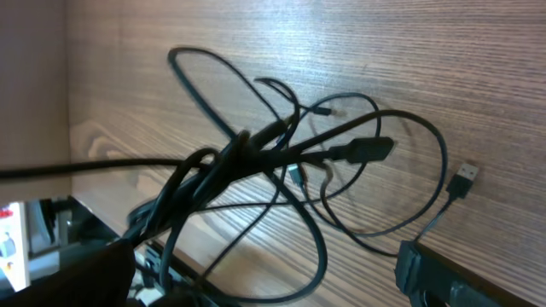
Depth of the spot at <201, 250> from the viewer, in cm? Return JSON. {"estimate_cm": 45.6}
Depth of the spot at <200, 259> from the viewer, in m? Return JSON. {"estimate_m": 0.462}
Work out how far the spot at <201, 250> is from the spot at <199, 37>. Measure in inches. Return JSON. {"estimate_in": 13.1}
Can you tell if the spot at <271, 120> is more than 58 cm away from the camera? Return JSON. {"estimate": false}
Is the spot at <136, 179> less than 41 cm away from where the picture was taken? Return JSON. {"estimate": false}
